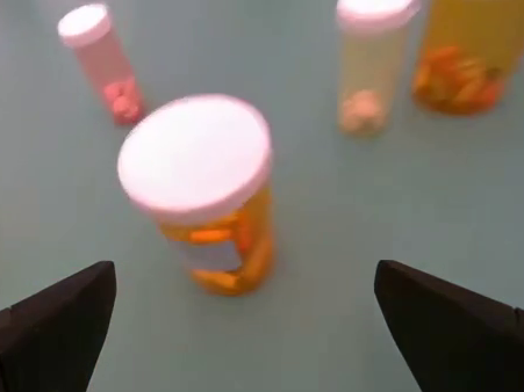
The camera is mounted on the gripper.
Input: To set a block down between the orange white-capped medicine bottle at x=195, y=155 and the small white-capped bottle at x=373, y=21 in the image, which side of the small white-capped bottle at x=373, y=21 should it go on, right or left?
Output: left
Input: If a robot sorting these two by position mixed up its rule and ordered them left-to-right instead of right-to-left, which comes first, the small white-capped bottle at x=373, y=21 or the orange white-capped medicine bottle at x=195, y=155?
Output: the orange white-capped medicine bottle
